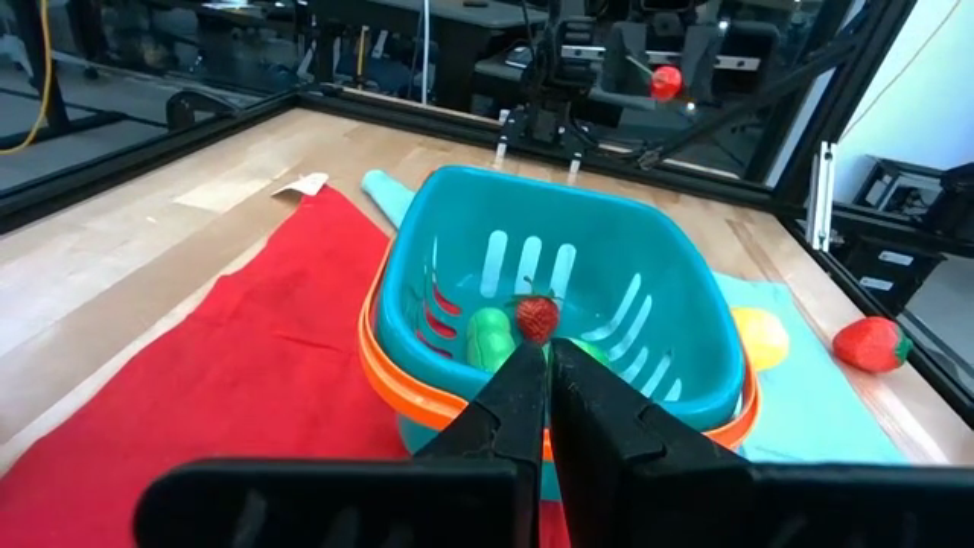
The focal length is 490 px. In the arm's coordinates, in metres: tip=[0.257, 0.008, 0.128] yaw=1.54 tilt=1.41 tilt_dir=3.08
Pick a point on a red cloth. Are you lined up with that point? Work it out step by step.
Red cloth: pixel (245, 387)
Going straight down, the gripper lands: below the image
Error right in the image ≈ -0.115 m
Error up in the image ≈ 0.109 m
Image right, in the arm's axes = (cos(yaw), sin(yaw)) = (cos(1.54), sin(1.54)) = (0.031, 1.000)
Image up, in the arm's axes = (-sin(yaw), cos(yaw)) = (-1.000, 0.031)
Move = error right · image right + error up · image up = -0.115 · (0.031, 1.000) + 0.109 · (-1.000, 0.031) = (-0.113, -0.112) m
New position = tip + move = (0.257, 0.008) + (-0.113, -0.112) = (0.144, -0.104) m
Length of the move = √((-0.113)² + (-0.112)²) = 0.159 m
Lined up (within 0.02 m)? 0.159 ≥ 0.02, so no
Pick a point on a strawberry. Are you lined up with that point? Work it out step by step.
Strawberry: pixel (871, 343)
Going straight down, the gripper lands: below the image
Error right in the image ≈ 0.312 m
Error up in the image ≈ 0.224 m
Image right, in the arm's axes = (cos(yaw), sin(yaw)) = (cos(1.54), sin(1.54)) = (0.031, 1.000)
Image up, in the arm's axes = (-sin(yaw), cos(yaw)) = (-1.000, 0.031)
Move = error right · image right + error up · image up = 0.312 · (0.031, 1.000) + 0.224 · (-1.000, 0.031) = (-0.214, 0.319) m
New position = tip + move = (0.257, 0.008) + (-0.214, 0.319) = (0.043, 0.327) m
Length of the move = √((-0.214)² + 0.319²) = 0.384 m
Lined up (within 0.02 m)? 0.384 ≥ 0.02, so no
